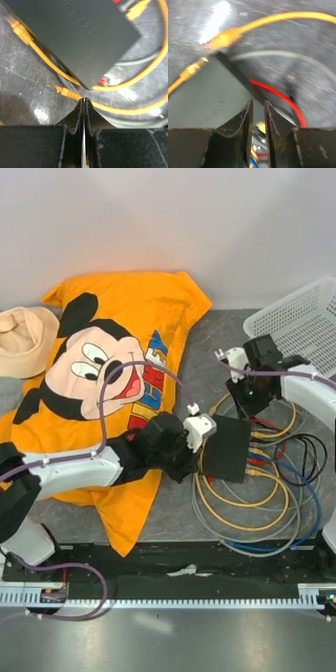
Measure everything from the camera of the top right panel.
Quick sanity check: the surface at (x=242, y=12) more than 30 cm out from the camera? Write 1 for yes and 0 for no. 0
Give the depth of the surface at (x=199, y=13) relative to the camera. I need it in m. The depth is 0.169 m.
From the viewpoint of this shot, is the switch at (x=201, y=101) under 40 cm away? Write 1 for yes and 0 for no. 1
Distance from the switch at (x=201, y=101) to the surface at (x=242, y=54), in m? Approximately 0.079 m.
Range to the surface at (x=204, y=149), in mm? 32 mm, roughly.
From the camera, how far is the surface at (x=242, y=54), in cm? 18.1 cm.
